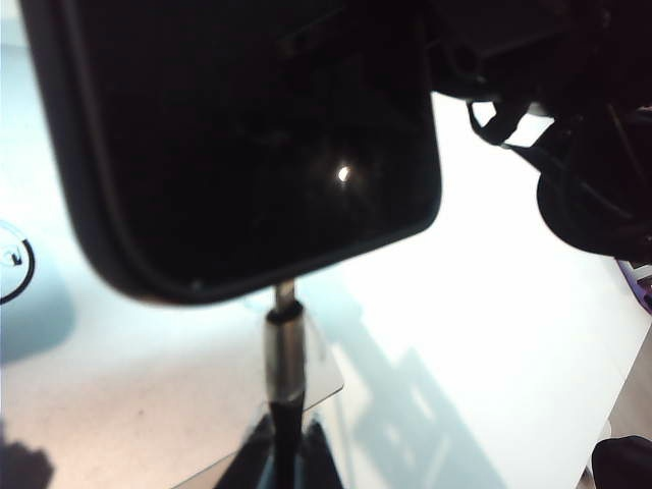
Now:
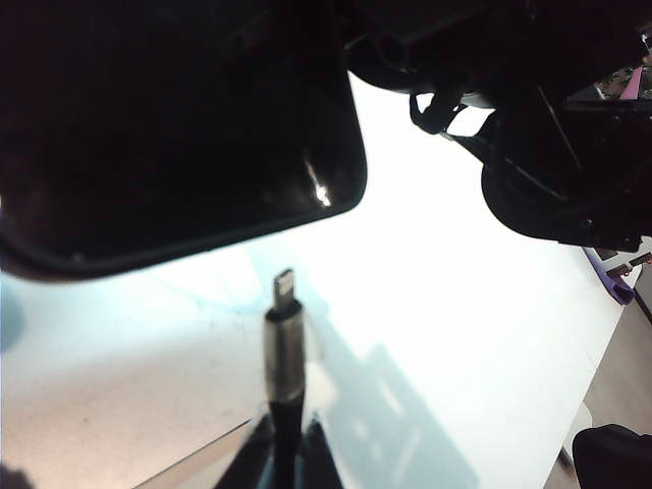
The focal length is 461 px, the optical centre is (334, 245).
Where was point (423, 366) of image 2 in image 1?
[454, 373]
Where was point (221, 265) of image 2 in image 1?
hidden
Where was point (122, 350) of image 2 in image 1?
[173, 347]
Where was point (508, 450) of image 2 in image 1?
[538, 462]
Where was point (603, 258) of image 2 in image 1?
[635, 266]
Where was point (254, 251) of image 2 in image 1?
hidden
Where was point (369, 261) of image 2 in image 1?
[401, 266]
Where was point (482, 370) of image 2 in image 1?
[512, 379]
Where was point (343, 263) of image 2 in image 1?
[377, 268]
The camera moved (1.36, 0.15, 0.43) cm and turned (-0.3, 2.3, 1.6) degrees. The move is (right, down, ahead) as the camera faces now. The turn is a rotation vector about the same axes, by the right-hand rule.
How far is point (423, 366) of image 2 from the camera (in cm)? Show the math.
In image 1: (454, 373)
Lens distortion: small
With the camera's turn undone = (454, 373) rotated by (0.3, -2.3, -1.6) degrees = (438, 366)
Disparity in x = 438 - 423 = 15 px
Pixels from centre = 438 - 334 = 104 px
Depth = (focal length · move right - pixels from centre · move ahead) / disparity = (461 · 1.36 - 104 · 0.43) / 15 = (626.96 - 44.72) / 15 = 582.24 / 15 = 38.8 cm
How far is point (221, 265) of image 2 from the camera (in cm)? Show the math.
In image 1: hidden, so can't triangulate
Depth by eye ≈ 28.0 cm
